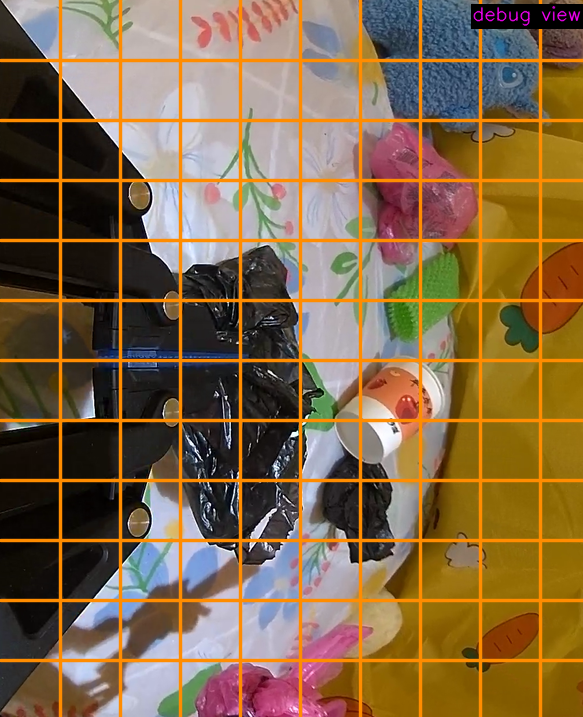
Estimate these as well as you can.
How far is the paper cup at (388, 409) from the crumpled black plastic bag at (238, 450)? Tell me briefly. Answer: roughly 167 millimetres
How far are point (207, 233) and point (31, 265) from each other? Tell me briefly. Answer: Close to 151 millimetres.
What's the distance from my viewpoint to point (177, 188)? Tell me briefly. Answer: Estimated at 166 millimetres.
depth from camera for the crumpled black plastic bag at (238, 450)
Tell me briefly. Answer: It's 132 millimetres away.
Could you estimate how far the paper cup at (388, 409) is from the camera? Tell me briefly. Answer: Approximately 267 millimetres.
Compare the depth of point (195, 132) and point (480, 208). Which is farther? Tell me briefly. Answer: Point (480, 208) is the more distant one.
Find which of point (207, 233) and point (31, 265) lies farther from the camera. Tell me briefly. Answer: Point (207, 233), by depth.
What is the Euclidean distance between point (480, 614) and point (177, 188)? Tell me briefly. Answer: About 683 millimetres, straight-line.
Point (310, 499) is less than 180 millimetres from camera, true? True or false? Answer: False
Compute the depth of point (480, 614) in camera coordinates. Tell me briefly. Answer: 409 millimetres.
